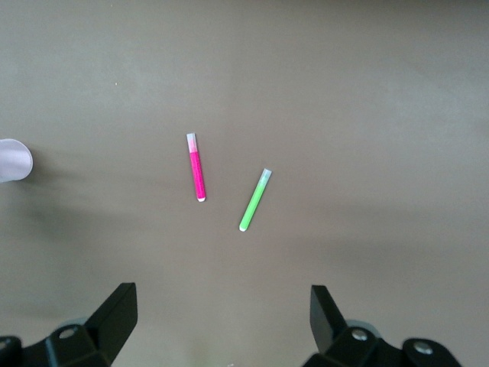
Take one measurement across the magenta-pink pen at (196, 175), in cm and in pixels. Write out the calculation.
Real size ≈ 13.3 cm
Edge pixels: (190, 133), (201, 201)
Apparent size = √((201 - 190)² + (201 - 133)²) = 69 px
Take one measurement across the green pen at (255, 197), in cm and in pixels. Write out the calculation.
Real size ≈ 13.4 cm
Edge pixels: (241, 231), (268, 170)
Apparent size = √((268 - 241)² + (231 - 170)²) = 67 px
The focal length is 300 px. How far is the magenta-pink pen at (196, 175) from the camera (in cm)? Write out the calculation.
Distance = focal length × real size / apparent size = 300 × 13.3 / 69 = 57.8 cm
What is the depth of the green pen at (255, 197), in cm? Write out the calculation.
Distance = focal length × real size / apparent size = 300 × 13.4 / 67 = 60.0 cm
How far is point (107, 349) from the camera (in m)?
0.121
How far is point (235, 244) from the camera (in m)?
0.607
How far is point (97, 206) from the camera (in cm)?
60.0
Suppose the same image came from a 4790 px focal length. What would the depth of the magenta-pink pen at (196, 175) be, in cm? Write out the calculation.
Distance = focal length × real size / apparent size = 4790 × 13.3 / 69 = 923.3 cm
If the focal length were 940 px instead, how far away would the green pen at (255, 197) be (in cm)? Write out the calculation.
Distance = focal length × real size / apparent size = 940 × 13.4 / 67 = 188.0 cm
